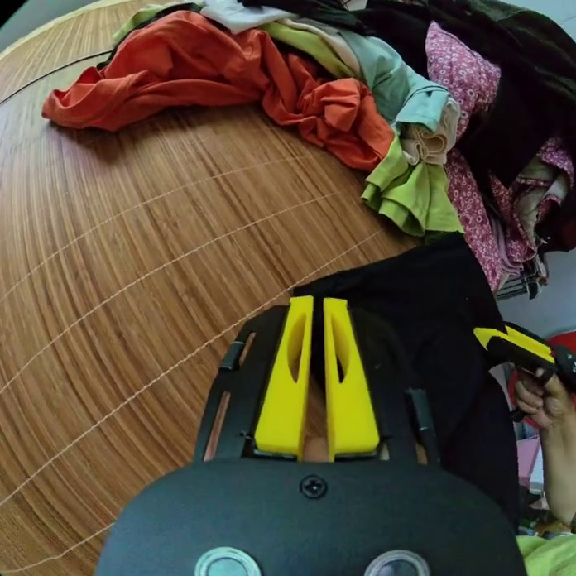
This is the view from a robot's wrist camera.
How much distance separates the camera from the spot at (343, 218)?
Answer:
27.5 cm
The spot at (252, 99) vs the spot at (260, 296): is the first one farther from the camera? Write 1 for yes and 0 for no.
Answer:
1
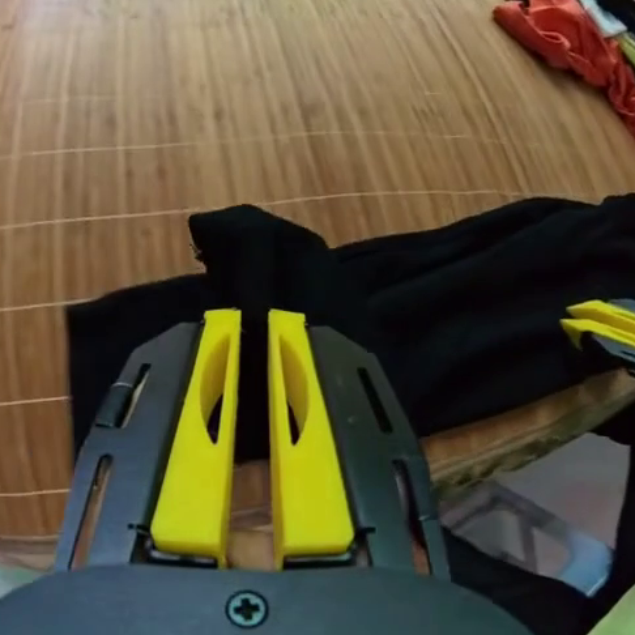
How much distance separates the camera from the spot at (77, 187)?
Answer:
25.9 cm
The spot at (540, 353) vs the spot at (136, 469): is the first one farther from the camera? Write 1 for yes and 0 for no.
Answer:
1
